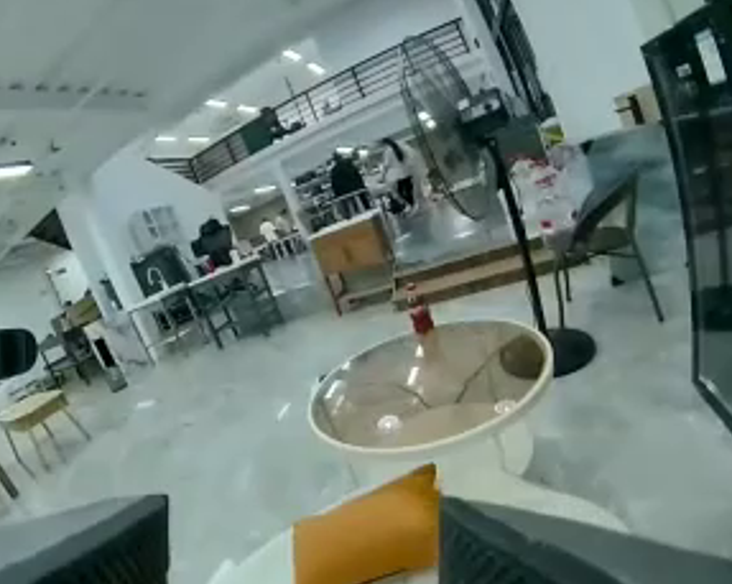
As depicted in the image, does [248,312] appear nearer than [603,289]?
No

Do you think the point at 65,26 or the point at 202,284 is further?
the point at 202,284

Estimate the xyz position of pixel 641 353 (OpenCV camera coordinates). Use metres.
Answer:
(1.101, 0.226, 1.399)

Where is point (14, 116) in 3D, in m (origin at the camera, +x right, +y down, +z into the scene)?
(-2.729, -1.487, 2.163)

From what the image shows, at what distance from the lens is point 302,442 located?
5.285 ft

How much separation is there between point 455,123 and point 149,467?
7.378 ft

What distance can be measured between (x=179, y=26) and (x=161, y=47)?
0.285 metres

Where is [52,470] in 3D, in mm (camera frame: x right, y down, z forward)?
(-2218, 1289, 2030)

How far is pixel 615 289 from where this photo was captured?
2000mm

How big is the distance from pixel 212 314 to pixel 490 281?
3167 millimetres

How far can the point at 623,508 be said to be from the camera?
0.819 metres

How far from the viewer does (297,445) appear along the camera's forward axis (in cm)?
161.0

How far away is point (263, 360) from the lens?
2.910 metres

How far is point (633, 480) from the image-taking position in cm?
88.4

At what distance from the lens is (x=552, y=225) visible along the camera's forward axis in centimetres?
266.8

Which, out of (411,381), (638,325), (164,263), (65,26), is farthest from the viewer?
(164,263)

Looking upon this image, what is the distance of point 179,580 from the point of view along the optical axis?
3.160 feet

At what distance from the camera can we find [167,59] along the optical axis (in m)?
3.019

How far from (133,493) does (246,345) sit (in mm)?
2084

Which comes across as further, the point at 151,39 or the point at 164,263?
the point at 164,263

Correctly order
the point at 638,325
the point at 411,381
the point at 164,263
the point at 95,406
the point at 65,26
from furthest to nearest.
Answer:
the point at 164,263
the point at 95,406
the point at 65,26
the point at 638,325
the point at 411,381

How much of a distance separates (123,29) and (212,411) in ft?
9.683

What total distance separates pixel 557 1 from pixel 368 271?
2689 millimetres
